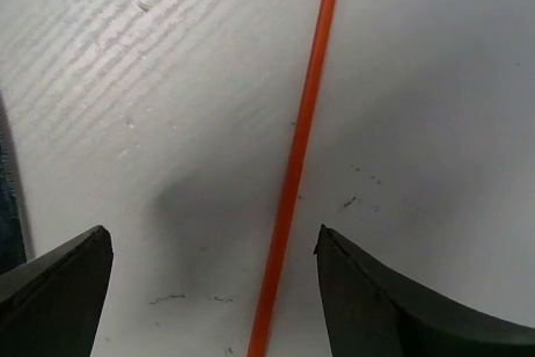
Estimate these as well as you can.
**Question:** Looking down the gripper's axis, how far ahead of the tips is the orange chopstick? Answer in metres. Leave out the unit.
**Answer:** 0.022

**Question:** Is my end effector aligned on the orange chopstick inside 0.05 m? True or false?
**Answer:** True

